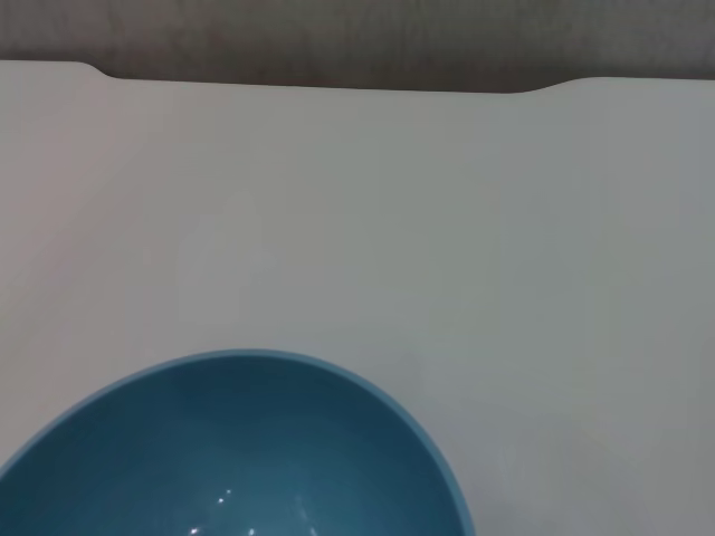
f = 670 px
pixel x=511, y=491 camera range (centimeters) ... 25.8
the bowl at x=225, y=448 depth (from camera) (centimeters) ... 25.6
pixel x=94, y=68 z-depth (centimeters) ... 58.4
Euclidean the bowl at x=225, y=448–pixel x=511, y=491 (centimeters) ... 10.9
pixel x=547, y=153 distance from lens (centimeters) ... 41.8
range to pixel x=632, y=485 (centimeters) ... 25.5
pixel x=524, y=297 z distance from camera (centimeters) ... 33.2
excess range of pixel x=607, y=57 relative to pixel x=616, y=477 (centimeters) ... 21.8
